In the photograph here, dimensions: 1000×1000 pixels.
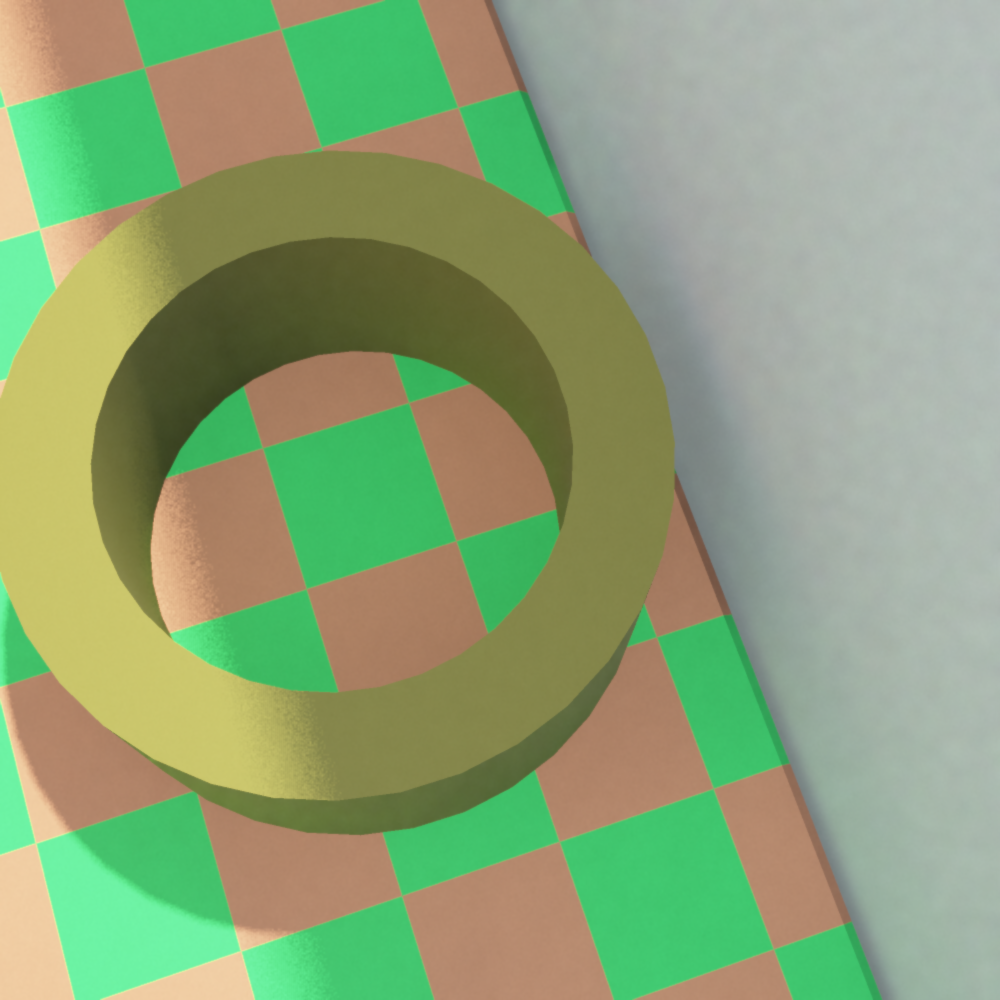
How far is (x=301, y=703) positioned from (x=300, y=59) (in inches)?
5.93

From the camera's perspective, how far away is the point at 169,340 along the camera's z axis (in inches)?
10.71

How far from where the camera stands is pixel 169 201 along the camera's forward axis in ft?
0.878

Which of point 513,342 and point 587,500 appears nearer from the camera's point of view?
point 587,500

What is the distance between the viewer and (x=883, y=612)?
8.59 inches

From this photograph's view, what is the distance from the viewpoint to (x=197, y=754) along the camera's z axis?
240mm

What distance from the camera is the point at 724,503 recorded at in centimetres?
28.5

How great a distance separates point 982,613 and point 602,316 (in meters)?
0.097

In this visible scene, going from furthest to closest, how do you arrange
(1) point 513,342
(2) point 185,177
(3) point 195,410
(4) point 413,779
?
(2) point 185,177
(3) point 195,410
(1) point 513,342
(4) point 413,779

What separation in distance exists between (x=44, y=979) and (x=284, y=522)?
0.090 m

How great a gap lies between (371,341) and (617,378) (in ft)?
0.215

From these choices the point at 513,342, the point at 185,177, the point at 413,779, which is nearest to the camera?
the point at 413,779

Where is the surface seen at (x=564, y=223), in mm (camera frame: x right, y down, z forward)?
(13, -55, 320)

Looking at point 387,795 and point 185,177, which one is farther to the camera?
point 185,177

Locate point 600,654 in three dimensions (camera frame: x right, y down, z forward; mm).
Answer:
(15, 23, 245)

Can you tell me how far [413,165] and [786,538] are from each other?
8.8cm

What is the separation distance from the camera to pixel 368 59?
331mm

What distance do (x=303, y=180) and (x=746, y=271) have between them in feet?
0.265

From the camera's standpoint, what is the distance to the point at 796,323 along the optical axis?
0.216m

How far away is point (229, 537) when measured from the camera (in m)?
0.300

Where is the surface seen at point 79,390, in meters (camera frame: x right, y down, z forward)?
(-0.067, -0.017, 0.257)

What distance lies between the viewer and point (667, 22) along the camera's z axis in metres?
0.230
